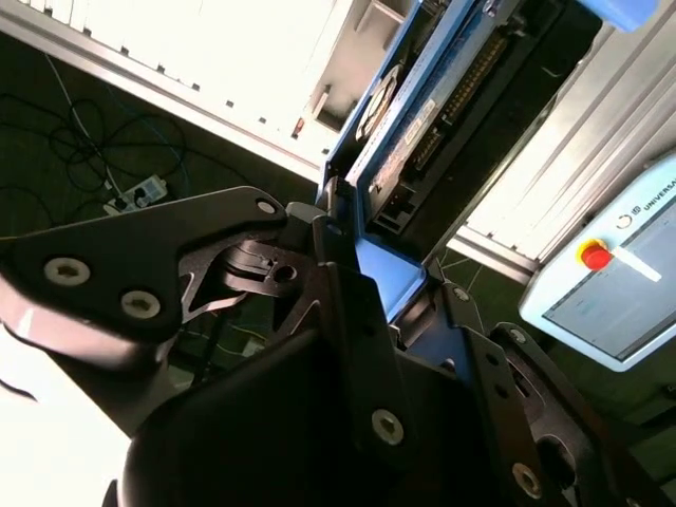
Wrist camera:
[request] What is the distance between the camera and the disk at (410, 125) (cm)?
[reply] 14.0
[request] The surface at (245, 424) and the surface at (78, 210): which is further from the camera?
[reply] surface at (78, 210)
[request] What's the range from the camera to the surface at (270, 77) (cm)?
[reply] 45.3
[request] is the camera less than 6 cm away from the surface at (481, 94)
[reply] No
[request] Is distance camera to the surface at (285, 200) smaller than 100 cm?
[reply] No
[request] Say how much deeper the surface at (598, 300) sits than the surface at (294, 443). Answer in cm.
[reply] 48.6
[request] In the actual world, the disk at (410, 125) is how far from the surface at (598, 300) (cm)?
[reply] 53.3
